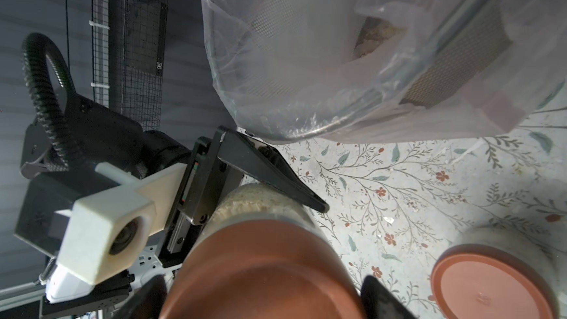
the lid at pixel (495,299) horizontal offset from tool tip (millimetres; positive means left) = -203
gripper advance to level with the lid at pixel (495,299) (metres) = 0.062
